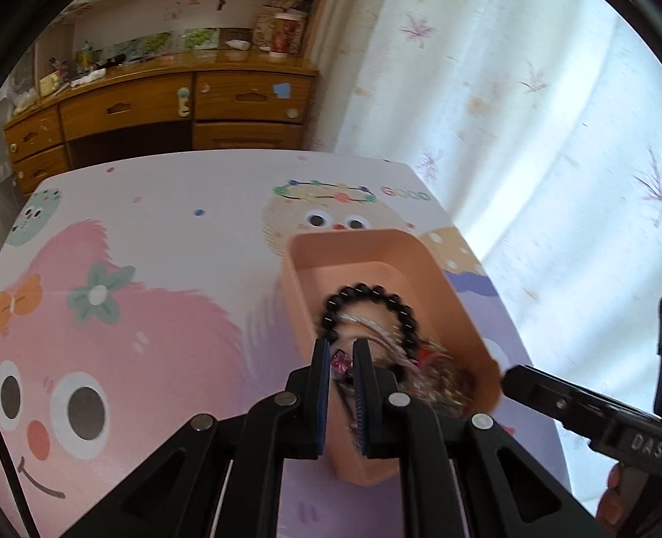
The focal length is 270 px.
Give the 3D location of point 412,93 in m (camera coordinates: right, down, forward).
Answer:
(0.145, -0.320, 0.397)

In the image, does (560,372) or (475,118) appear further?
(475,118)

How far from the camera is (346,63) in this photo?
1.522ft

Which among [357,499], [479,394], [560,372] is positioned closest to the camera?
[357,499]

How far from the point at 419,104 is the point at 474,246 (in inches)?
10.86

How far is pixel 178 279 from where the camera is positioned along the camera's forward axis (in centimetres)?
20.7

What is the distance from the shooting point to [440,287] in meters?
0.22

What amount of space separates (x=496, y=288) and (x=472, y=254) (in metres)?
0.06

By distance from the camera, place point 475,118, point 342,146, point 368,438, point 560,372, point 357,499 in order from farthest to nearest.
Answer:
point 342,146
point 475,118
point 560,372
point 357,499
point 368,438

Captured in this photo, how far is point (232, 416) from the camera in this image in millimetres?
153

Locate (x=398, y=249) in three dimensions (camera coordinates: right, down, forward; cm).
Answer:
(6.5, -1.9, 25.6)

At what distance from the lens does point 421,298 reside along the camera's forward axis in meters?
0.24

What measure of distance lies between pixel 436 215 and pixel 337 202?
15.1 centimetres

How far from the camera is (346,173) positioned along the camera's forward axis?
37.6 cm

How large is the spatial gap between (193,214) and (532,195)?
1.217 ft

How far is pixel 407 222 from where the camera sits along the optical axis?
1.102 ft

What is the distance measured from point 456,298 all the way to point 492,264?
14.8cm

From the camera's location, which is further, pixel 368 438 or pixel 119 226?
pixel 119 226

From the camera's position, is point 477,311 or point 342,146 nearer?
point 477,311

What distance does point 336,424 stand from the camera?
0.14 meters

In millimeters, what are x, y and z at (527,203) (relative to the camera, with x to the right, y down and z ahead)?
(221, -76, 240)

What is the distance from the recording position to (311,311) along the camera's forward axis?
217 millimetres

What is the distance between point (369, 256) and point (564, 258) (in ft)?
0.69
